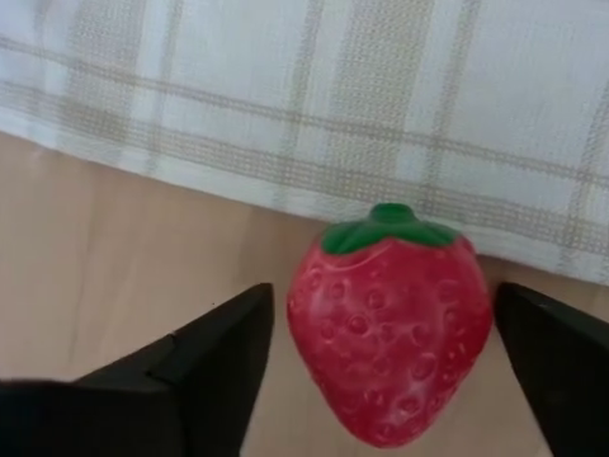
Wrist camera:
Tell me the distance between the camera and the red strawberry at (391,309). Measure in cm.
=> Roughly 7.0 cm
